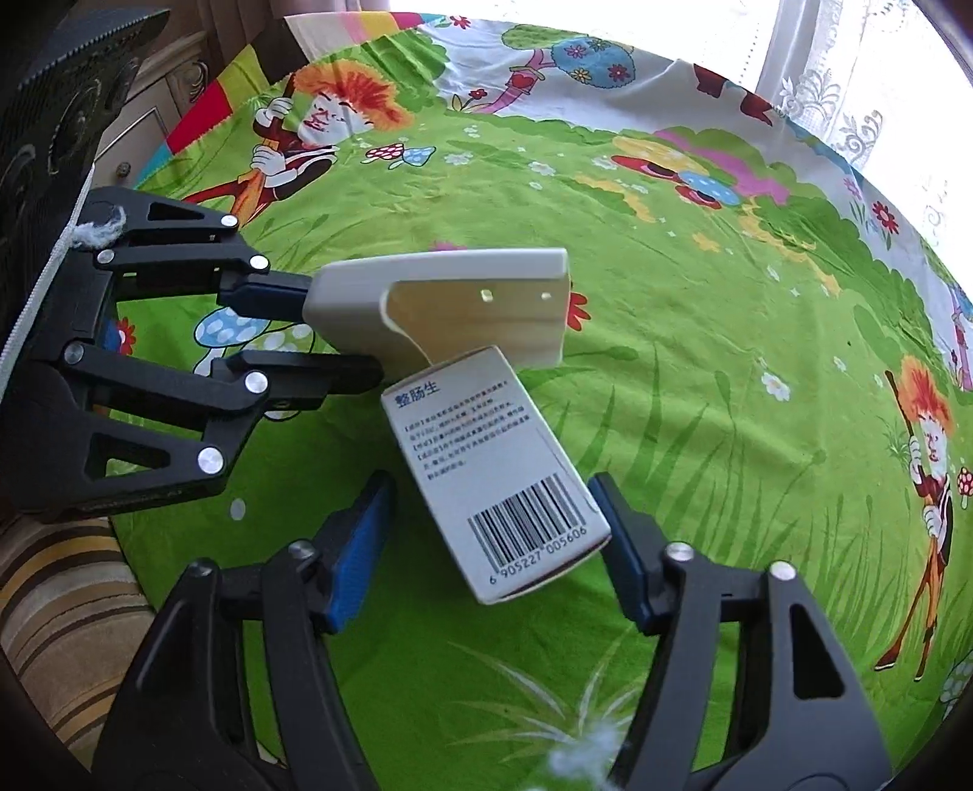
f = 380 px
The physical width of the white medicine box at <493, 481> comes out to 3.9 cm.
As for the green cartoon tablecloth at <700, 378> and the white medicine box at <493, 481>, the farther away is the green cartoon tablecloth.
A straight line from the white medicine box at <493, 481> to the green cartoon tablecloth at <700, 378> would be 11.6 cm long.
